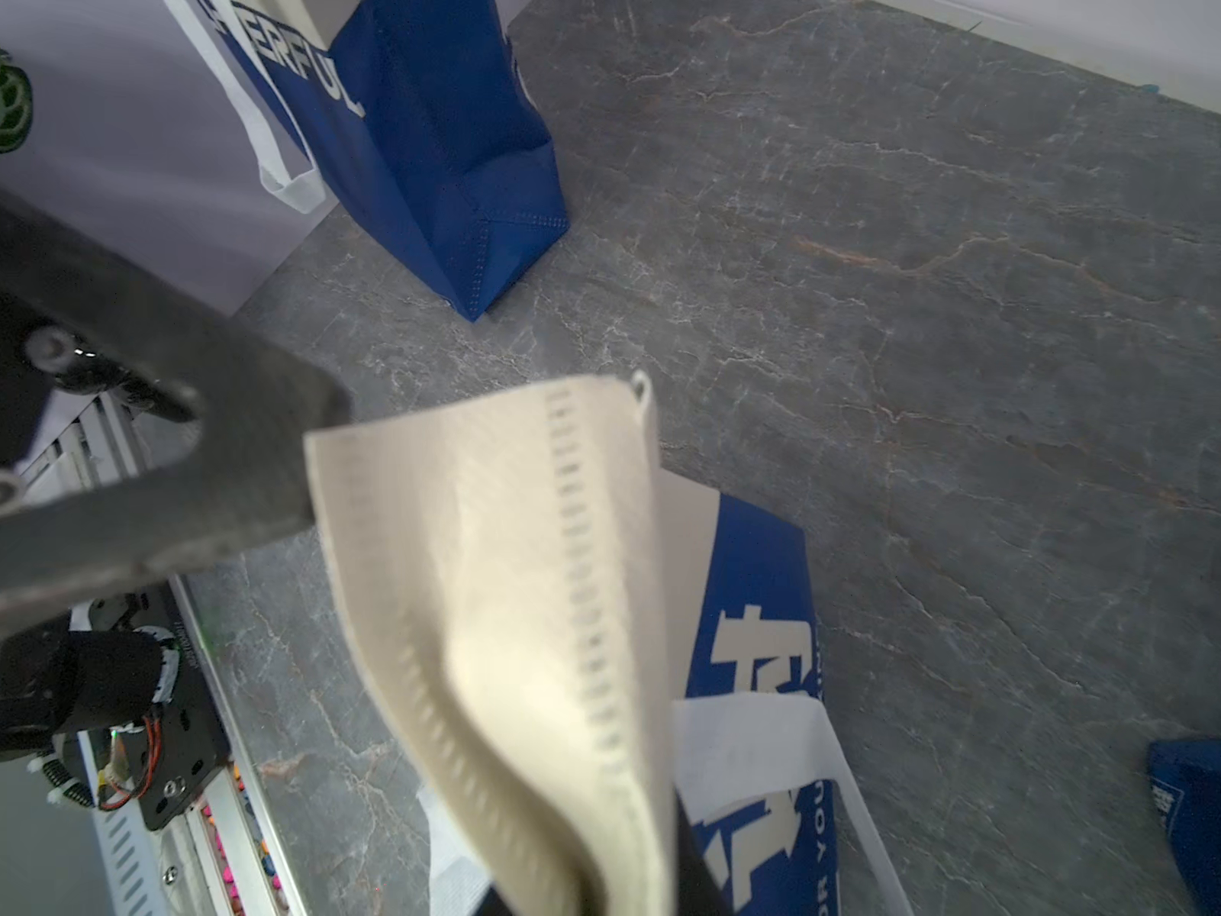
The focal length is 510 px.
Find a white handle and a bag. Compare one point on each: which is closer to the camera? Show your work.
White handle: pixel (280, 185), depth ≈ 34.8 cm
Bag: pixel (391, 90), depth ≈ 28.3 cm
Compare the depths: 28.3 < 34.8
Closer: bag
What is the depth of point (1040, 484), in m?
0.268
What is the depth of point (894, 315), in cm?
31.7
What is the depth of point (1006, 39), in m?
0.350
